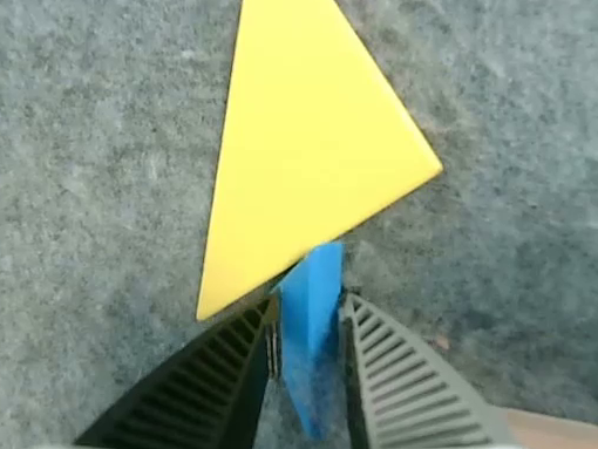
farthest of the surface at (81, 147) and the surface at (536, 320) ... surface at (81, 147)
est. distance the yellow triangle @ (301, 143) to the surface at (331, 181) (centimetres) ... 1
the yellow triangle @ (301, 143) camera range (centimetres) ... 12
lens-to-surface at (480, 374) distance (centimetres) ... 12
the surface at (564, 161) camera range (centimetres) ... 11
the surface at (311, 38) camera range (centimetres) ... 11
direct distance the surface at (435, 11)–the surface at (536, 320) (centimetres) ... 7
